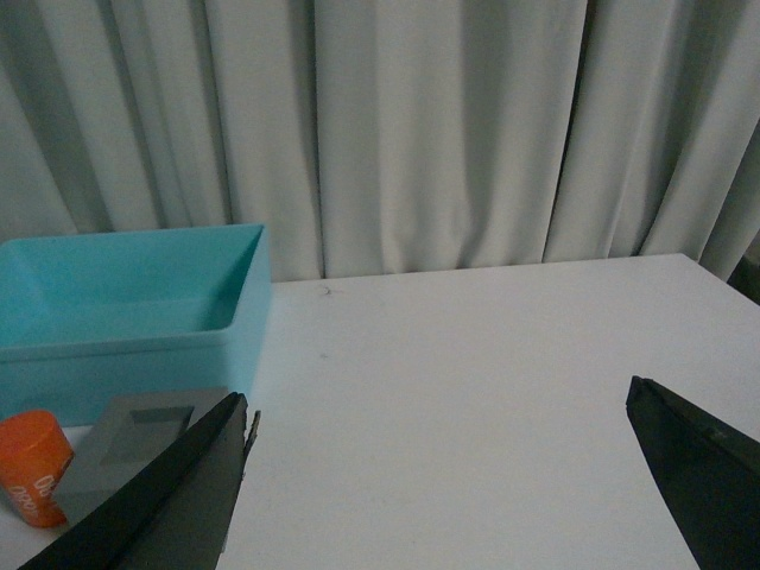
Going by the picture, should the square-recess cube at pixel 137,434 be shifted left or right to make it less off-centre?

Right

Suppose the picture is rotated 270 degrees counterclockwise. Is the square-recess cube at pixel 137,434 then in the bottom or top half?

Top

